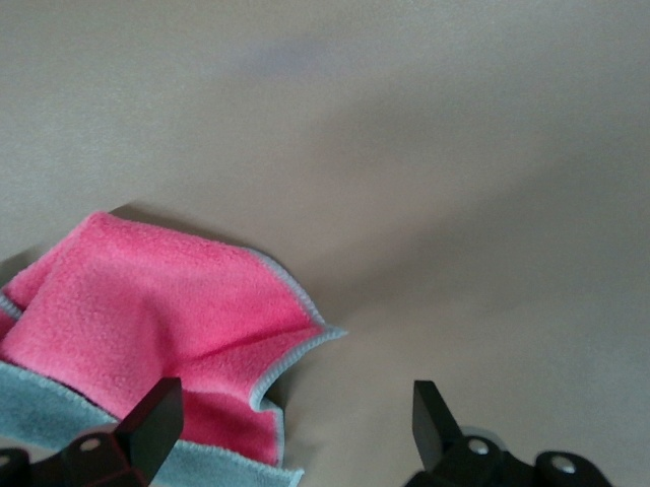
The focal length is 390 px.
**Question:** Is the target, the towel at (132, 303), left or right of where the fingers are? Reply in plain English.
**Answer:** Left, that's it.

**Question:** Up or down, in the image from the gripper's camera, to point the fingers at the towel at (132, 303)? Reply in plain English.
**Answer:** Up in the wrist-cam view.

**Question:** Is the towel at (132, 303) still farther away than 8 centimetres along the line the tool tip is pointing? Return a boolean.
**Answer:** False

